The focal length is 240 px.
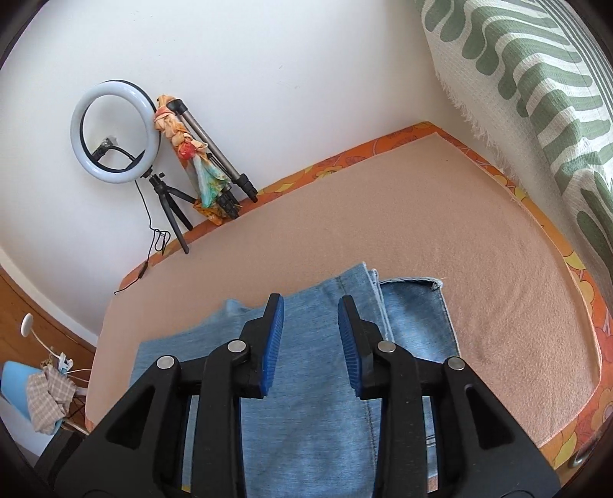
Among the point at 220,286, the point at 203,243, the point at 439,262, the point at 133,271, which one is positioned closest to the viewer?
the point at 439,262

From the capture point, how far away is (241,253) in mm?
425

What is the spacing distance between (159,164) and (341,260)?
1.576 ft

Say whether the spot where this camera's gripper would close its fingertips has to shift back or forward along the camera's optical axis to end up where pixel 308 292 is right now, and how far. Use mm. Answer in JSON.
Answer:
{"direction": "forward", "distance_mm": 112}

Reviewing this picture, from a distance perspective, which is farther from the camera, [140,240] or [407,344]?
[140,240]

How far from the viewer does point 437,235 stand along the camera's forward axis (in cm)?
26.2

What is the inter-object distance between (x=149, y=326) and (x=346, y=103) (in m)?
0.664

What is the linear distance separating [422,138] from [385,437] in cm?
51.1

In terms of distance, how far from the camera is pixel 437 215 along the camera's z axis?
0.281m

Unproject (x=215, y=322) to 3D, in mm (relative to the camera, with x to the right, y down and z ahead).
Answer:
(-131, 111, 304)

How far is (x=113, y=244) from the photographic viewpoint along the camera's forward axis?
2.033 feet

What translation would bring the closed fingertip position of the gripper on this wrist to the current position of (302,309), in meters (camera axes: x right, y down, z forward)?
(-0.006, 0.030, 0.105)

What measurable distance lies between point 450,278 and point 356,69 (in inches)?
17.32

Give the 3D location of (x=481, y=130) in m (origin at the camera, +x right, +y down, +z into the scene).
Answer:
(0.307, -0.202, 0.296)

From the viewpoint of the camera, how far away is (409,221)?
0.974 ft

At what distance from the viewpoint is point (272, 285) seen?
1.101 ft

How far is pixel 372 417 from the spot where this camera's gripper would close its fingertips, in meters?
0.112

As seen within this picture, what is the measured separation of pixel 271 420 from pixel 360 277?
16.5cm

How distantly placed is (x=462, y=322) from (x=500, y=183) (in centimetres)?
22.8

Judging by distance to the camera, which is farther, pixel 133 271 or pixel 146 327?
pixel 133 271

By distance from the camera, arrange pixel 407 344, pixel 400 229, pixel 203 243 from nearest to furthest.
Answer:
1. pixel 407 344
2. pixel 400 229
3. pixel 203 243

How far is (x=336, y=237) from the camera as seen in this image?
341 mm

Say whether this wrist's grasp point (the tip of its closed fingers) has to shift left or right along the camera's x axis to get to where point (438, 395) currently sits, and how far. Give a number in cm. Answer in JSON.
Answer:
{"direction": "right", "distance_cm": 4.4}

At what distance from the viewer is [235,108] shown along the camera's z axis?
0.424 meters

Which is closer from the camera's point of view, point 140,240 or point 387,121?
point 387,121

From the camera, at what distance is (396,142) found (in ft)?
1.470

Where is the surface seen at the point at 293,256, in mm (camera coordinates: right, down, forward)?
(-21, 17, 356)
